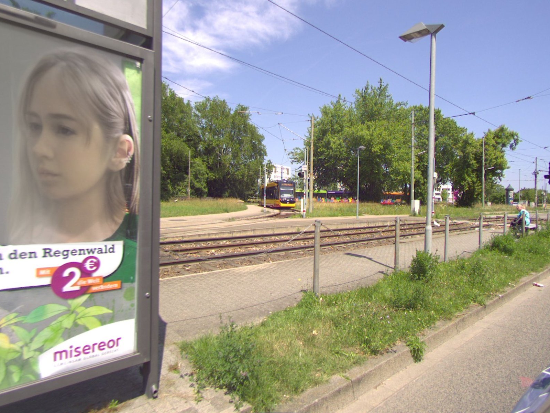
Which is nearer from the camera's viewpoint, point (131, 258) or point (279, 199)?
point (131, 258)

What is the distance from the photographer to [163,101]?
86.2 inches

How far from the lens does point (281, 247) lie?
10453mm

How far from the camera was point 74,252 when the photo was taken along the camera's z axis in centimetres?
884

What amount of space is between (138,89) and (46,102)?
1.64ft

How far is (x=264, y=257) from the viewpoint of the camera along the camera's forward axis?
879 cm

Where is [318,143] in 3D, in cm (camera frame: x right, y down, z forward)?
(764, -1063, 5929)

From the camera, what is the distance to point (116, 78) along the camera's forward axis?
1.99 metres

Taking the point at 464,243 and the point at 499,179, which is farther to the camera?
the point at 499,179

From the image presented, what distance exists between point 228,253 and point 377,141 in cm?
4543

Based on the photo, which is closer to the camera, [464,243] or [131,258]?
[131,258]

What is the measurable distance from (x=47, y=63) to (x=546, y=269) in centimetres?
875

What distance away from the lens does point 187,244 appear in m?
10.7

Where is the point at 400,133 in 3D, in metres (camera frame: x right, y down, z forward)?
(19.26, -10.85, 52.09)

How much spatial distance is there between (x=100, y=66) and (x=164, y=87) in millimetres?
375

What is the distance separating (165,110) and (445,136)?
64.0 m

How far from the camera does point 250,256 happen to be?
8.67 metres

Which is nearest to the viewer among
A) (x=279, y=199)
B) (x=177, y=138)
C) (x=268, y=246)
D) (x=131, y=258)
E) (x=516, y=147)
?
(x=131, y=258)

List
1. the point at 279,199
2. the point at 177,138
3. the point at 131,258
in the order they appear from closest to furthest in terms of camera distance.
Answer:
the point at 131,258, the point at 279,199, the point at 177,138

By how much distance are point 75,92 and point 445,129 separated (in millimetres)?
70089

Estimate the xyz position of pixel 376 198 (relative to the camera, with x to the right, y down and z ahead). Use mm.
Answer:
(17941, -1316, 60147)

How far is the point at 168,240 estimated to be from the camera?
1114cm

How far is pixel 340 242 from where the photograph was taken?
1122cm
